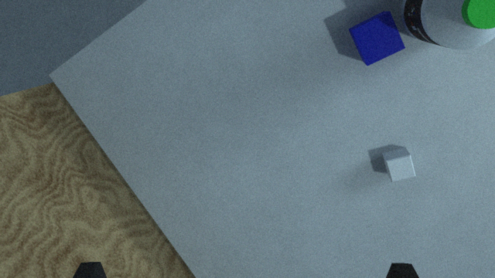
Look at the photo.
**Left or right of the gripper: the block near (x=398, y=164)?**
For alignment with the block near (x=398, y=164), the direction of travel is right.

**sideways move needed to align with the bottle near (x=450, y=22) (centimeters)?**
Measured sideways from the fingers, the position of the bottle near (x=450, y=22) is 16.5 centimeters right.

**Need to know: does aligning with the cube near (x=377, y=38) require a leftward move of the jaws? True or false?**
False.

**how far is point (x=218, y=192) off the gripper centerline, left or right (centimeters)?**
The left/right gap between the gripper fingers and point (x=218, y=192) measures 3.9 centimeters left.

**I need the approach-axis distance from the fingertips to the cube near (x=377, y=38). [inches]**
Along the gripper's pointing direction, the cube near (x=377, y=38) lies ahead of the fingertips by 12.3 inches.

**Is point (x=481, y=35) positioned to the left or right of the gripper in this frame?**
For alignment with point (x=481, y=35), the direction of travel is right.

